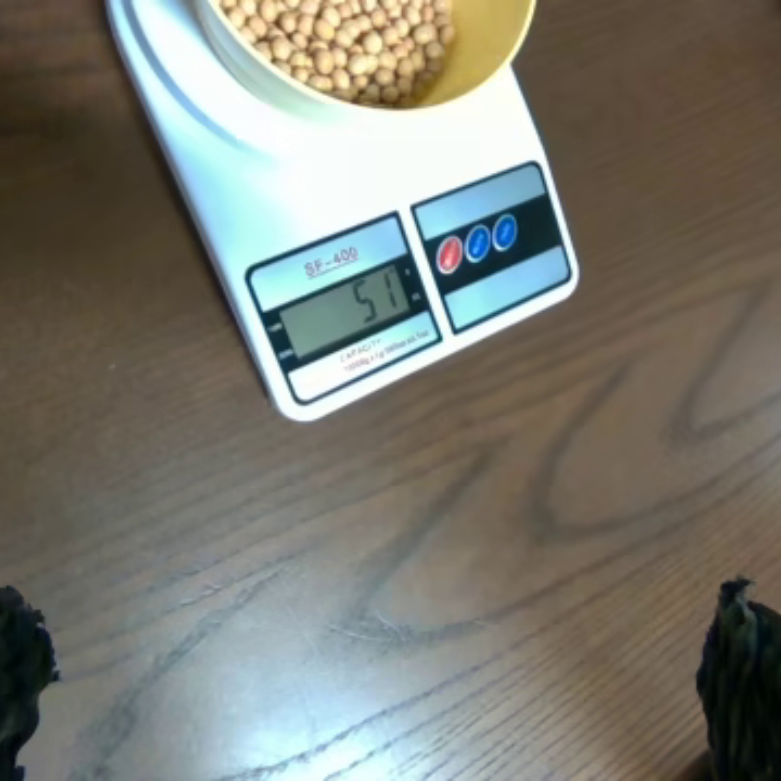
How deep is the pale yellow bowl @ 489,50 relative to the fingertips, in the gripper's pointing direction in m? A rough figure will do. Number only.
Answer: 0.20
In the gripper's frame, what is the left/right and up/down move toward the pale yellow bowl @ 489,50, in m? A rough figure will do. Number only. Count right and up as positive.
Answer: (+0.04, +0.07)
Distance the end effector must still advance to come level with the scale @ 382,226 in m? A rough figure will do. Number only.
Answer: 0.21
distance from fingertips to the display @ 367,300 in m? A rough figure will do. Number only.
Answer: 0.19
